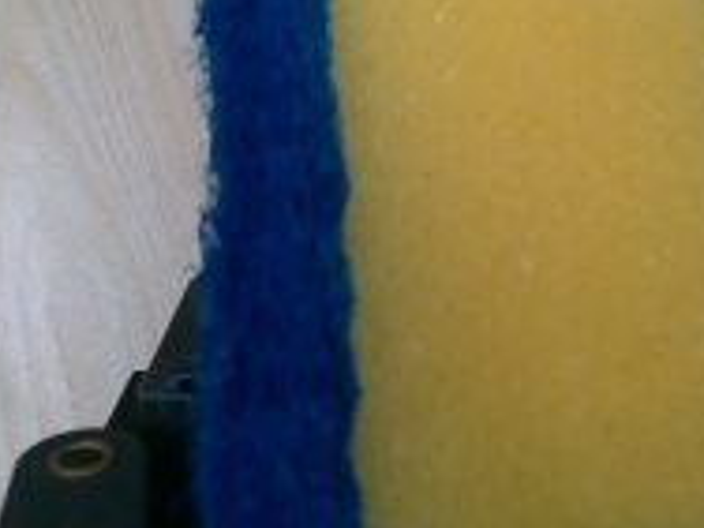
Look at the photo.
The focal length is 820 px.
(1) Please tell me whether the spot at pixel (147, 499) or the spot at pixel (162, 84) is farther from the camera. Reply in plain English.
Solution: The spot at pixel (162, 84) is farther.
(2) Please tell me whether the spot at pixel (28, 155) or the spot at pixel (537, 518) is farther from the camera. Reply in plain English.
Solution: The spot at pixel (28, 155) is farther.
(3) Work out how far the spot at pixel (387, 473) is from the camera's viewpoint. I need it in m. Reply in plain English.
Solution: I'd estimate 0.059 m.
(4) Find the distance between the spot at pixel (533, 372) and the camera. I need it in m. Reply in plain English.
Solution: Maybe 0.061 m.
